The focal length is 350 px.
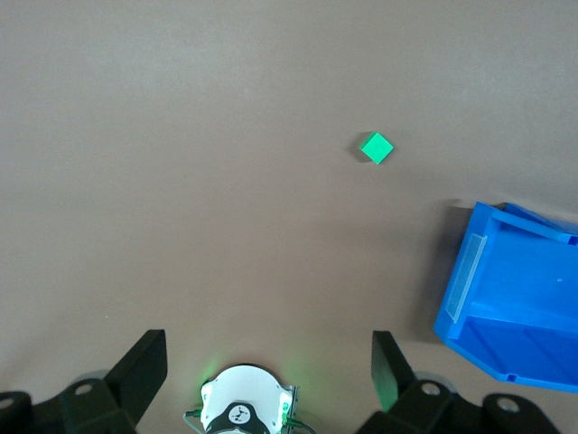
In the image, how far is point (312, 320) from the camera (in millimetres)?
641

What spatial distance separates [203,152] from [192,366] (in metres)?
0.42

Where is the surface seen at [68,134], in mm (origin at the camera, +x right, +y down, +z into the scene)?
(-360, -139, 559)

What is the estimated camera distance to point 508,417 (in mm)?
91

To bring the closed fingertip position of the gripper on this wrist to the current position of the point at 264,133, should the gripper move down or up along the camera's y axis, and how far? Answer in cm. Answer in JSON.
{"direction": "up", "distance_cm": 19.9}

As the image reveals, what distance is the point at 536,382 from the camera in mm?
494

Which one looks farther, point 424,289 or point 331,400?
point 331,400

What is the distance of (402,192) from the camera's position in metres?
0.57

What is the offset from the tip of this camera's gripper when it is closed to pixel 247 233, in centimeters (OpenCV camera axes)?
(-6.4, -4.0, 43.3)

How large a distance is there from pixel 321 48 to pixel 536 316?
0.59 meters

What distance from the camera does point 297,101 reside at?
0.53 m

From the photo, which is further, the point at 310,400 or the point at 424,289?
the point at 310,400

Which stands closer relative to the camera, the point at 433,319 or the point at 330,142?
the point at 330,142

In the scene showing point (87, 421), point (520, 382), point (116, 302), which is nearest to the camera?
point (87, 421)

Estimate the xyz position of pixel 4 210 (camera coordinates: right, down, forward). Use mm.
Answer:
(-496, -18, 601)

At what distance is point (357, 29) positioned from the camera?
50.2cm

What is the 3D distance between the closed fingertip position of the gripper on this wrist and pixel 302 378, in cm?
57.1

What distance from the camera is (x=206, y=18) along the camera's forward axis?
0.50 meters

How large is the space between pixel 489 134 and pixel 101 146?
0.61 metres

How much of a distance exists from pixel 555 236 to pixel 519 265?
173mm

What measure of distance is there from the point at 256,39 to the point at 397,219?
1.167 feet

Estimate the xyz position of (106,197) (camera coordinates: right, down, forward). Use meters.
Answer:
(-0.313, -0.039, 0.588)

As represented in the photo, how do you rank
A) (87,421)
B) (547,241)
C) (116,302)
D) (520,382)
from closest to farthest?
1. (87,421)
2. (520,382)
3. (547,241)
4. (116,302)

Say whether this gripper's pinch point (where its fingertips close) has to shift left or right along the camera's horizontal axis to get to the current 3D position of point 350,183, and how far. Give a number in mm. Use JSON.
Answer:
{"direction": "right", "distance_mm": 106}

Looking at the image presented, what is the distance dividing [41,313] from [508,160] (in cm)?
86.7

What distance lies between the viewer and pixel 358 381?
676 mm

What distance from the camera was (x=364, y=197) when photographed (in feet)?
1.88
